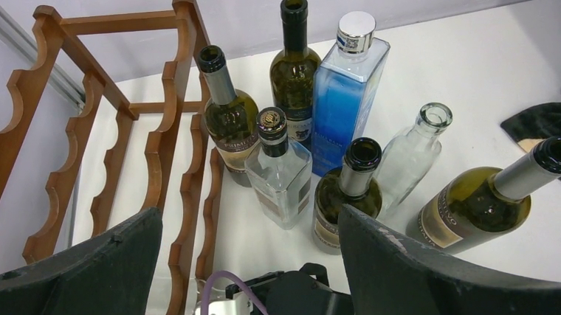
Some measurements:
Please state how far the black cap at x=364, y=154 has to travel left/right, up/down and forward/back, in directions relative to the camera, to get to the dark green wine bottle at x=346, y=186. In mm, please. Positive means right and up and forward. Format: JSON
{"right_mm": -2, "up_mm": -28, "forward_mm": 42}
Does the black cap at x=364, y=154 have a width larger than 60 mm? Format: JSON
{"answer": false}
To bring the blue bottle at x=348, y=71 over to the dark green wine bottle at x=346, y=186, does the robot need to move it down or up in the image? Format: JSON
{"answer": "down"}
